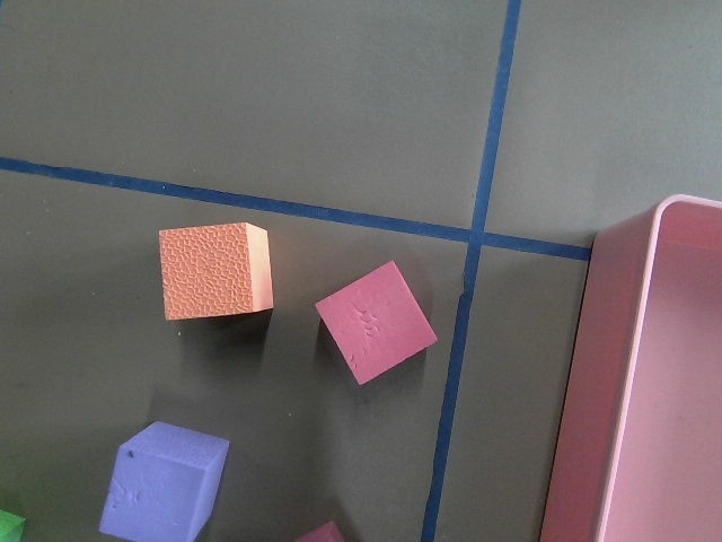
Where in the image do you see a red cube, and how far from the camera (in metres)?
(373, 321), 0.340 metres

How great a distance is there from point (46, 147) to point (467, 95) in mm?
330

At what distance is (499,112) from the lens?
0.398 metres

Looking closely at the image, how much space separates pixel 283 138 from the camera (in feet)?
1.320

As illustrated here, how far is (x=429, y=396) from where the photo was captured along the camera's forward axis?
39.7cm

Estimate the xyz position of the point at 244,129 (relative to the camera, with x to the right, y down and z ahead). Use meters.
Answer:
(-0.091, -0.108, 0.403)

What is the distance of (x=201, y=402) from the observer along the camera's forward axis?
15.83 inches

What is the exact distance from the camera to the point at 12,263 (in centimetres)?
40.9

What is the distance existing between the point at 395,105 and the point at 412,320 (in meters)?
0.170

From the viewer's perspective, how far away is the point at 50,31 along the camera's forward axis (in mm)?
409

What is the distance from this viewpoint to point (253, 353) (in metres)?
0.401

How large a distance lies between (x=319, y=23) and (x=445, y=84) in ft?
0.353

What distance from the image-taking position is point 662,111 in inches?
15.53

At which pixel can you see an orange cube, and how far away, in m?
(214, 271), 0.343 m

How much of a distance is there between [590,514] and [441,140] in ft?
0.886

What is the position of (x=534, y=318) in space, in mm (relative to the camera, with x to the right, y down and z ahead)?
(130, 38, 396)
